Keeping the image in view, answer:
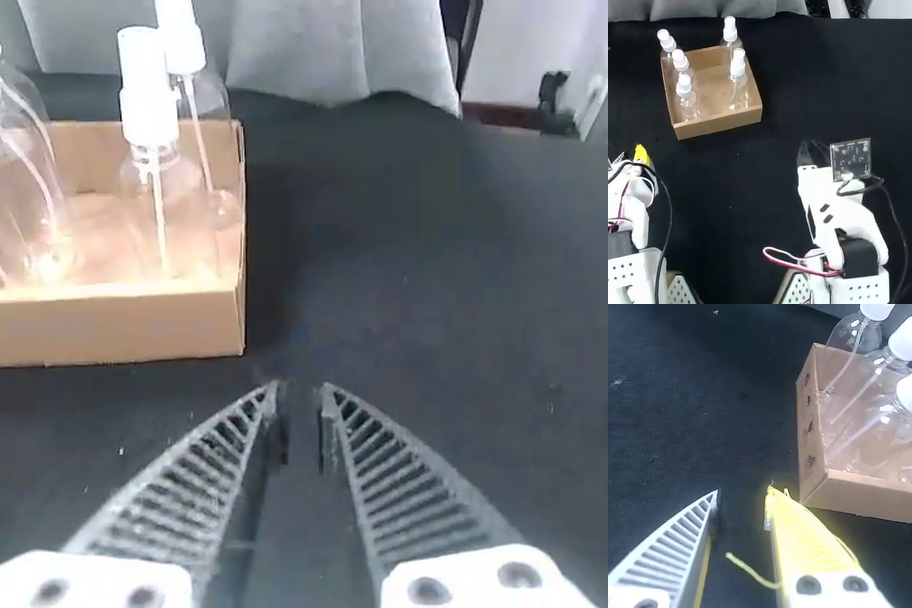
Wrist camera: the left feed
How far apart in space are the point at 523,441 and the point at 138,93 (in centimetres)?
23.3

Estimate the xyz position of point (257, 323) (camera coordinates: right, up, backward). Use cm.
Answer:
(-2.4, -1.0, -30.5)

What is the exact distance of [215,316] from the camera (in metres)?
0.288

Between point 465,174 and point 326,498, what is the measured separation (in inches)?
9.04

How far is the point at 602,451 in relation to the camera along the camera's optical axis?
0.830ft

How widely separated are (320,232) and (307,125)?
10.8 cm

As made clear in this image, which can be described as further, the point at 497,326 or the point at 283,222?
the point at 283,222

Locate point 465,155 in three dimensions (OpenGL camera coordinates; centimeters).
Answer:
(10.9, 10.1, -38.3)

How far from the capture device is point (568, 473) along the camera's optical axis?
248 millimetres

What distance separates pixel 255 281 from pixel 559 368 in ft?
0.541

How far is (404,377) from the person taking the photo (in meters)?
0.280

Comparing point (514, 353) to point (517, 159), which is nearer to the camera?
point (514, 353)

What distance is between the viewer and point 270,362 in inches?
11.38

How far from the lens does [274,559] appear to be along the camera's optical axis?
23.5 cm

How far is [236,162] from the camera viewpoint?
34.7 cm

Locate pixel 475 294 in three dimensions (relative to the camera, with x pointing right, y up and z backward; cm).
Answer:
(9.3, 0.5, -30.9)

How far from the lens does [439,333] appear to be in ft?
0.967

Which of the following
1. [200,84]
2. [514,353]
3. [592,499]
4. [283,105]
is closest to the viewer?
[592,499]

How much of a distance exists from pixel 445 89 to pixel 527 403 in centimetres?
28.5

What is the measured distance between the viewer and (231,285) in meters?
0.286

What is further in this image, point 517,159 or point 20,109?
point 517,159

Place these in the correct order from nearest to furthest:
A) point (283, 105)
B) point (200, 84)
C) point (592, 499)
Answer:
point (592, 499) < point (200, 84) < point (283, 105)

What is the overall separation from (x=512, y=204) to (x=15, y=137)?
0.924 ft
